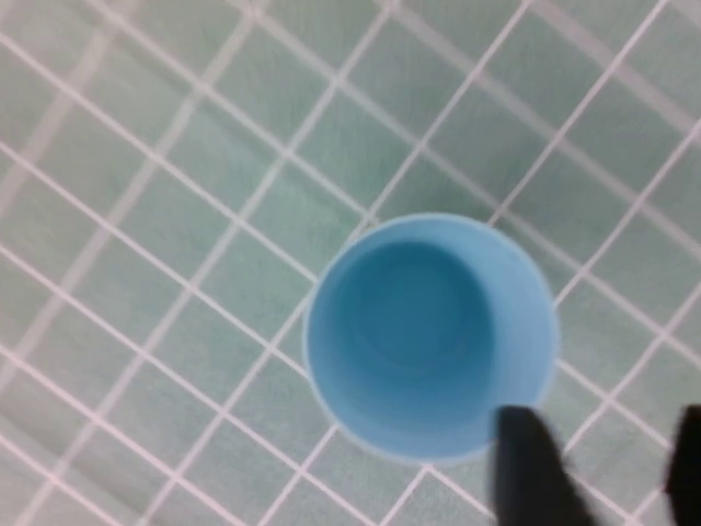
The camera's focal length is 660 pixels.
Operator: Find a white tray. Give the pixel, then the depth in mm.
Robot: I can't spot any white tray.
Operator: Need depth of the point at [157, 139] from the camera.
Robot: approx. 315 mm
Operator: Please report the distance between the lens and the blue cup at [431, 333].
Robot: approx. 313 mm
